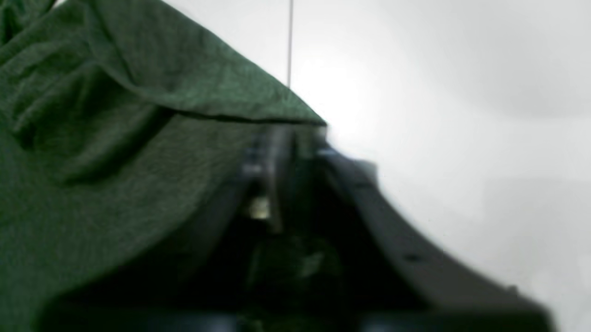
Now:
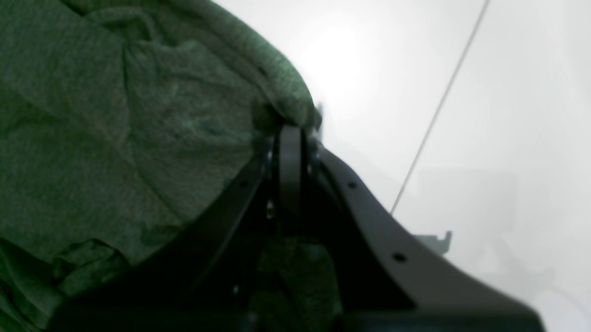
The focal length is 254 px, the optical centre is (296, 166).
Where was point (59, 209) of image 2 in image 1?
out of view
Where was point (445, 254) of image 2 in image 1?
hidden
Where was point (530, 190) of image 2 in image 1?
[429, 210]
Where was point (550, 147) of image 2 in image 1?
[428, 157]
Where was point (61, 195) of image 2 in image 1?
out of view
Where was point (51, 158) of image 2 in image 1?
out of view
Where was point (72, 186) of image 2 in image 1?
out of view
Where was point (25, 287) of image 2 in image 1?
out of view
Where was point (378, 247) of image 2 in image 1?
on the gripper
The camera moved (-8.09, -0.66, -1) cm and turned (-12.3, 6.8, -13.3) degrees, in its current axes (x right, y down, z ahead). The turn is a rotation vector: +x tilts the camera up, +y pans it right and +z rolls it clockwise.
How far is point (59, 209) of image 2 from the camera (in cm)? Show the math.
Same point in image 1: out of view, so can't triangulate
Depth by eye ≈ 14.3 cm
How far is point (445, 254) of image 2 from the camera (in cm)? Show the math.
Same point in image 1: hidden, so can't triangulate
Depth by eye ≈ 14.5 cm
